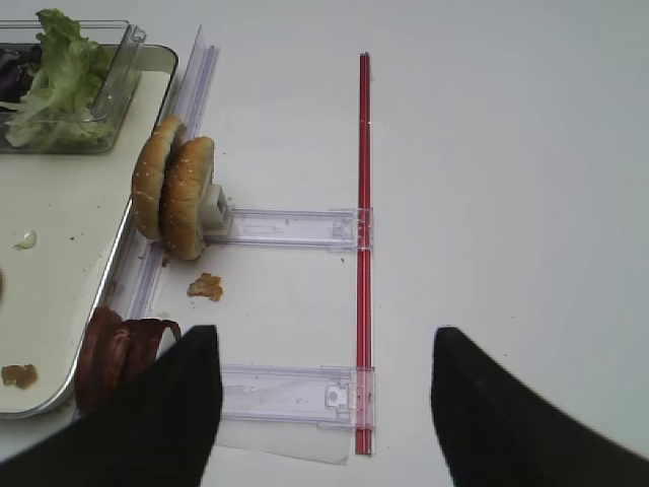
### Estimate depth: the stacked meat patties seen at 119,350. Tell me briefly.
The depth is 28.3 centimeters.

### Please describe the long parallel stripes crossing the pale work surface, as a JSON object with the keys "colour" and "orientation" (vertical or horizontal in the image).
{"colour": "red", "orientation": "vertical"}

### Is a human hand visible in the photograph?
No, none is visible.

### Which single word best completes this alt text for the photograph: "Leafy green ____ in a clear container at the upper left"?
Lettuce

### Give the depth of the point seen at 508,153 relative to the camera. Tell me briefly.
The depth is 44.8 centimeters.

